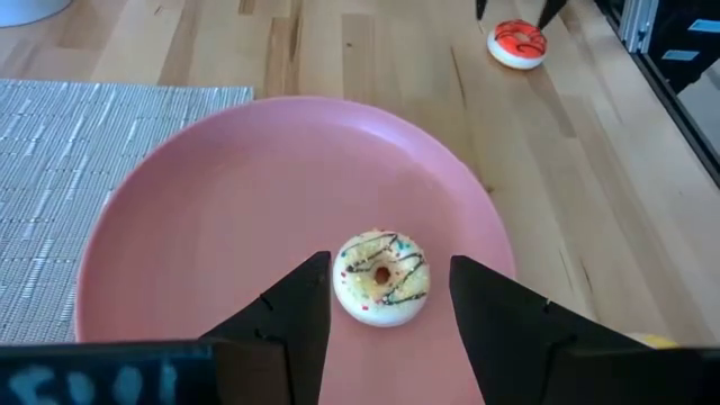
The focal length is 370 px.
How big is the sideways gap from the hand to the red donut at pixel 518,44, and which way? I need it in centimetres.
11.8cm to the right
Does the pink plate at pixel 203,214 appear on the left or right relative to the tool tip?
left
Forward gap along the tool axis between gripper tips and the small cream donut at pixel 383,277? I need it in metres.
0.057m
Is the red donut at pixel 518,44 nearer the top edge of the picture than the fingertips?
yep
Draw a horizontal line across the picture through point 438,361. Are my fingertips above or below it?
above
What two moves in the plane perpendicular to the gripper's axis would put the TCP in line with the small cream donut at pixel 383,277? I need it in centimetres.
0.1cm to the left, 3.7cm down
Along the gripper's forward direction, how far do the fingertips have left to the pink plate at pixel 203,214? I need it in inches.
3.4in
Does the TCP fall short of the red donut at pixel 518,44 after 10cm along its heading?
yep
